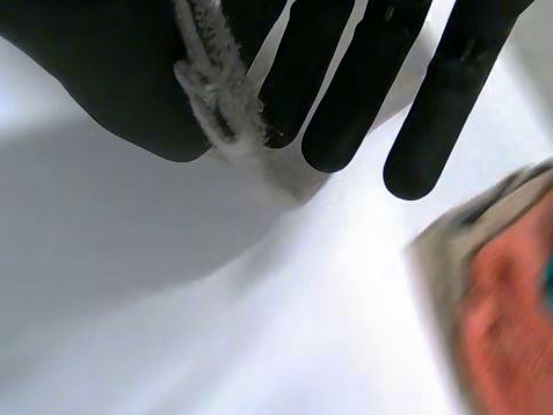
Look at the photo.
Is the camera closer to the point at (355, 162) than to the point at (17, 235)?
(A) Yes (B) No
(B)
The point at (224, 260) — depth?
(A) 306 millimetres (B) 201 millimetres
(B)
Ranking the point at (246, 191) and the point at (113, 307) by distance from the camera, which comes out farther?
(A) the point at (246, 191) (B) the point at (113, 307)
(A)
Can you estimate how far the point at (224, 260) is from the point at (113, 307)?
(A) 17 millimetres (B) 29 millimetres (C) 52 millimetres (D) 9 millimetres
(C)
What's the camera's distance to the point at (357, 179)?
(A) 134 millimetres (B) 278 millimetres (C) 576 millimetres (D) 65 millimetres
(B)
Could you tell me how far apart the point at (329, 363) and the point at (357, 179) really are?
(A) 111 millimetres (B) 67 millimetres
(A)
For this image, determine the depth of the point at (329, 363).
(A) 350 millimetres (B) 219 millimetres (C) 86 millimetres (D) 137 millimetres
(B)
